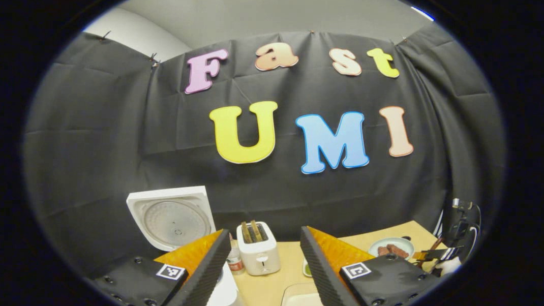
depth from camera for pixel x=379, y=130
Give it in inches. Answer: Close to 28.6 in.
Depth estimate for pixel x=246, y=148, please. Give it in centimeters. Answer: The camera is 79.4 cm from pixel x=246, y=148.
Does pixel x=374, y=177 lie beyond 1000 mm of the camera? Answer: no
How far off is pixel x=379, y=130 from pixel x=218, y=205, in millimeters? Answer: About 984 mm.
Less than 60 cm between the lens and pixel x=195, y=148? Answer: no
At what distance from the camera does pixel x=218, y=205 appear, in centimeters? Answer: The camera is 80.7 cm from pixel x=218, y=205.
